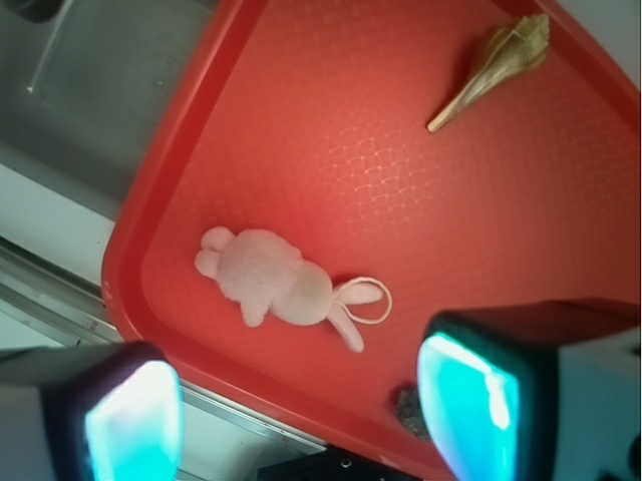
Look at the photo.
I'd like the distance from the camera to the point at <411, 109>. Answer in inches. 7.2 inches
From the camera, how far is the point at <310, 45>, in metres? 0.174 metres
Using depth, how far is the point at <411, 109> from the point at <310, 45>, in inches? 2.6 inches
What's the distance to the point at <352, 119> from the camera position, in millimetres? 183 millimetres
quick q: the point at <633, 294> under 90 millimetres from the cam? No
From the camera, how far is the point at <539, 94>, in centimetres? 18.5 centimetres
